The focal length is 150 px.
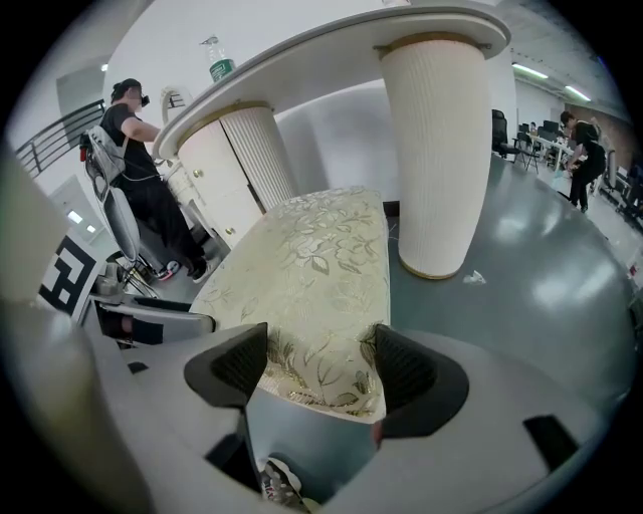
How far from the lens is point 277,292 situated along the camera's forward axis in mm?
121

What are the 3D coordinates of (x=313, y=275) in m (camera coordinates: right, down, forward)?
(-0.007, 0.017, 0.122)

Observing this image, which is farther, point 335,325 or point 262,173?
point 262,173

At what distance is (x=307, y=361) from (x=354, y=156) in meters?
0.88

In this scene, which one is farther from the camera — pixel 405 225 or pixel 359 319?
pixel 405 225

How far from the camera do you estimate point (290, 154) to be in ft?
2.65

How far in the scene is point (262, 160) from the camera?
0.42 metres

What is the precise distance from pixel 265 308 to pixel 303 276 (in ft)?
0.13

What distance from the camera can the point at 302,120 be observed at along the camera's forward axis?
659 millimetres

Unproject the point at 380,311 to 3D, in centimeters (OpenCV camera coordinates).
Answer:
(3.9, 3.9, 9.6)

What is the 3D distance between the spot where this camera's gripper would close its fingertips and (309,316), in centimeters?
0.9

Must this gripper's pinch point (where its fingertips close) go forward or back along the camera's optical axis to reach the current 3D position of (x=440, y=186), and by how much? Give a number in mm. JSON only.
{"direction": "forward", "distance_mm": 200}

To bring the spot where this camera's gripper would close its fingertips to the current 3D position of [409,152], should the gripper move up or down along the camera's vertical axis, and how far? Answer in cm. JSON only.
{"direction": "up", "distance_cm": 32.1}

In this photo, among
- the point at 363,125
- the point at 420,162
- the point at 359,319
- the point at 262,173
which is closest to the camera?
the point at 359,319

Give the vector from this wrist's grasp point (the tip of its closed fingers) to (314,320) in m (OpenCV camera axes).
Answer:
(0.001, -0.006, -0.005)

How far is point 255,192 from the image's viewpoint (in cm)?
45.3

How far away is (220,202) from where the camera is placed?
1.417ft

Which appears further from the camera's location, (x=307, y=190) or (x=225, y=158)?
(x=307, y=190)

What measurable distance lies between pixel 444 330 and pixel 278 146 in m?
0.82

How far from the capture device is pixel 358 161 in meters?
0.73

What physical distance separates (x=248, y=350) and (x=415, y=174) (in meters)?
0.47

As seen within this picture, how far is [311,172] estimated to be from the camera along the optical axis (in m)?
0.85

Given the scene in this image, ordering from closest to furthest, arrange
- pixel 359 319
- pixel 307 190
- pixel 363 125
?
1. pixel 359 319
2. pixel 363 125
3. pixel 307 190

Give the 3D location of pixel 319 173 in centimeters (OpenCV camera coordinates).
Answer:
(-1.8, -48.3, 84.4)

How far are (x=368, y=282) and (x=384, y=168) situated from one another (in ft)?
2.69

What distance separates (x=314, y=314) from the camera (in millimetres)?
104

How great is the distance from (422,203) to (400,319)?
0.36 metres
